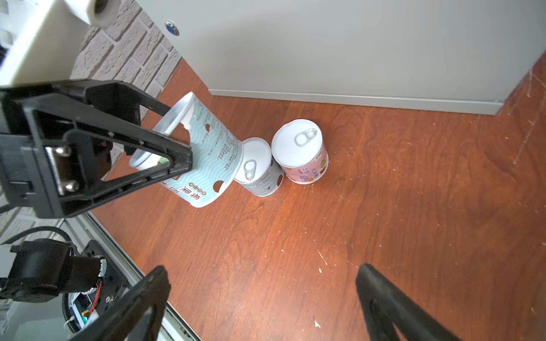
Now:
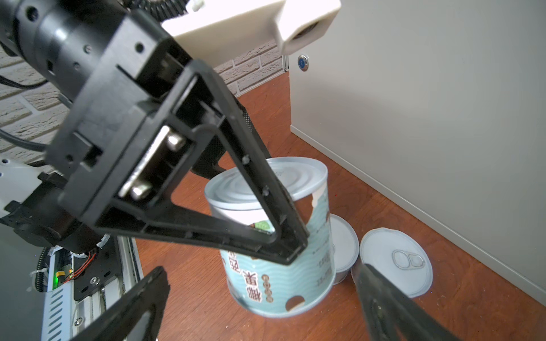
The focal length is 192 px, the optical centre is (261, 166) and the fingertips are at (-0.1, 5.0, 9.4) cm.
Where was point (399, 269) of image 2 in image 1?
[300, 147]
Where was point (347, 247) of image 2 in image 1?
[263, 155]
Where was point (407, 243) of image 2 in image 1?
[303, 125]
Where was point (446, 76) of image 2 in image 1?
out of view
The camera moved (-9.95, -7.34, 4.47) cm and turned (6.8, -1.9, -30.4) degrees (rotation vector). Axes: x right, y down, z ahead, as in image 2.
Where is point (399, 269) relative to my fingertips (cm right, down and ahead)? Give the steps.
Same point in image 1: (300, 147)
Lens distortion: small
With the camera's turn undone = (300, 147) rotated by (-6.8, 1.9, 30.4) degrees = (305, 193)
Parallax in x = 305 - 399 = -94 px
Pixels from centre = 305 - 261 = 44 px
Depth = (focal length * move right - pixels from centre * move ahead) / parallax = (192 * (-9.95) - 44 * 4.47) / (-94) = (-1910.4 - 196.68) / (-94) = -2107.08 / (-94) = 22.4 cm
Right of the camera ≈ 16.1 cm
Down from the camera ≈ 11.3 cm
Offset = (right, down, depth) - fingertips = (16.1, 11.3, 22.4) - (-0.1, 5.0, 9.4) = (16.2, 6.3, 13.0) cm
Between the fingers? no
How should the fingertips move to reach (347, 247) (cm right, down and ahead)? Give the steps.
Same point in image 1: (263, 155)
Lens distortion: small
With the camera's turn undone = (263, 155) rotated by (-6.8, 1.9, 30.4) degrees = (268, 181)
Parallax in x = 268 - 347 = -79 px
Pixels from centre = 268 - 261 = 7 px
Depth = (focal length * move right - pixels from centre * move ahead) / parallax = (192 * (-9.95) - 7 * 4.47) / (-79) = (-1910.4 - 31.29) / (-79) = -1941.69 / (-79) = 24.6 cm
Right of the camera ≈ 11.0 cm
Down from the camera ≈ 9.8 cm
Offset = (right, down, depth) - fingertips = (11.0, 9.8, 24.6) - (-0.1, 5.0, 9.4) = (11.1, 4.8, 15.2) cm
Between the fingers? no
